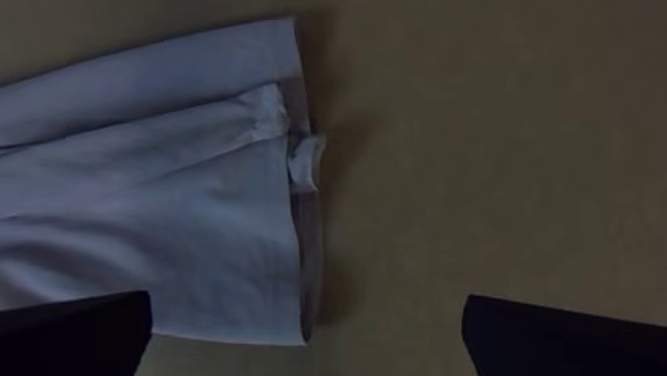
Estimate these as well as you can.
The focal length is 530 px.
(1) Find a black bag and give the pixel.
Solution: Not in the image.
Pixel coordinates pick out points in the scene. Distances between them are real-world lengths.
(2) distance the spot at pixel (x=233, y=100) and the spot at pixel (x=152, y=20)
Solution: 3.8 inches.
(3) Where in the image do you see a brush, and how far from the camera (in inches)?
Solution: Can't see any brush.
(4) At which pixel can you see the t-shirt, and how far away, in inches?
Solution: (x=83, y=207), 12.0 inches
